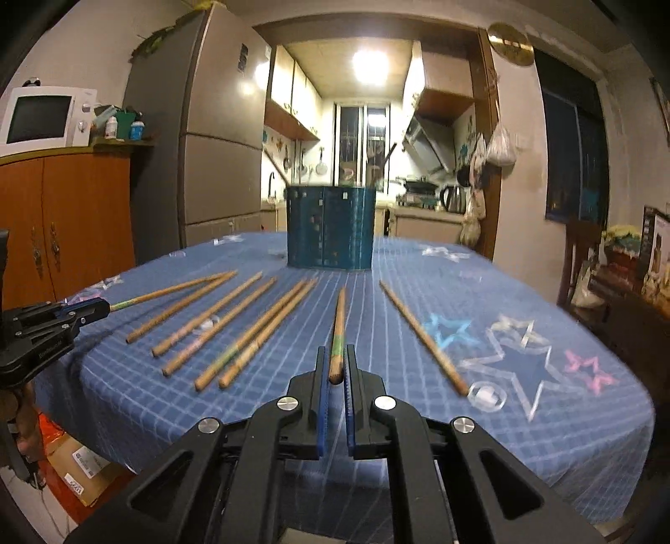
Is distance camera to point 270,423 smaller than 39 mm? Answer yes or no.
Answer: No
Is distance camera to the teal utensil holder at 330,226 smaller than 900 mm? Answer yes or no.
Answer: Yes
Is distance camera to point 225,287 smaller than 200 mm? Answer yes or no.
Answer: No
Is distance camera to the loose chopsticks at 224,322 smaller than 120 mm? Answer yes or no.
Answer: No
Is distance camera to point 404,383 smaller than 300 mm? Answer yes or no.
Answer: Yes
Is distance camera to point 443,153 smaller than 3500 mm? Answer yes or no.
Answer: Yes
